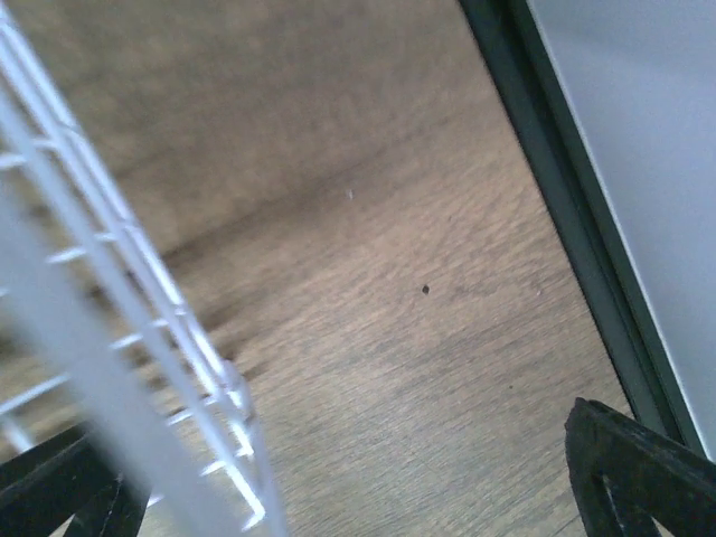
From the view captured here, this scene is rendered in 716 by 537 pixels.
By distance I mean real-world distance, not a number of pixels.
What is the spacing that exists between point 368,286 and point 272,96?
0.076 meters

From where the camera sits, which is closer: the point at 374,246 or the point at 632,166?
the point at 374,246

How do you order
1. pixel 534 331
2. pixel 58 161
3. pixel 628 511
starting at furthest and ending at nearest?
1. pixel 534 331
2. pixel 58 161
3. pixel 628 511

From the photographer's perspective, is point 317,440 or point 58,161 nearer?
point 58,161

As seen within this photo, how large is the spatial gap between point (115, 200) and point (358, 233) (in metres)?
0.084

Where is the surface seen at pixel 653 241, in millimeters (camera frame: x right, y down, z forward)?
(149, -14, 216)

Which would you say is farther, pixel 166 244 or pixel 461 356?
pixel 461 356

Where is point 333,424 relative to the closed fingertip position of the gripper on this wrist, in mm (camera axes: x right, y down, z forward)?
(-10, 28, 79)

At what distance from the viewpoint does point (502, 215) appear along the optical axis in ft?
0.567

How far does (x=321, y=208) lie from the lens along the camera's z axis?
6.28 inches

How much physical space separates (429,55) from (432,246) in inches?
2.75

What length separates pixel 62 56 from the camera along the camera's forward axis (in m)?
0.137

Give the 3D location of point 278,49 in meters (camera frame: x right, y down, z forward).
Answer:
(-0.027, -0.074, 0.148)

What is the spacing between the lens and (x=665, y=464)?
0.065 metres

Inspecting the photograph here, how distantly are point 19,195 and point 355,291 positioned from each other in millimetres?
117

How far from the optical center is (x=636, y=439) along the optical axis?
7.2cm

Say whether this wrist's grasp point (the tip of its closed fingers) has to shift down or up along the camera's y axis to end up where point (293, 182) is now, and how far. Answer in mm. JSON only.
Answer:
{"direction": "up", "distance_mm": 65}

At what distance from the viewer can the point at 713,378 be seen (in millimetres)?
231

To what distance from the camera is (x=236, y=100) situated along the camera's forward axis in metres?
0.148

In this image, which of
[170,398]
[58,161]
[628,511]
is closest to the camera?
[628,511]

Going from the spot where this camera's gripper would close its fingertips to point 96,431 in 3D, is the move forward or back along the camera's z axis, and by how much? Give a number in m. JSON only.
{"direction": "back", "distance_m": 0.021}

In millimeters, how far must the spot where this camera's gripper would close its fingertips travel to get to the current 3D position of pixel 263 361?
78

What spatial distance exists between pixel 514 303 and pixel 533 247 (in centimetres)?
2.4

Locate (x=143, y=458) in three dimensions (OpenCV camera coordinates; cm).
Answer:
(-4.3, 3.9, 8.8)

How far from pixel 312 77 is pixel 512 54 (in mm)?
94

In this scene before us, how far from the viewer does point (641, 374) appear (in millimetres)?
239

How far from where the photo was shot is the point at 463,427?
18.5 cm
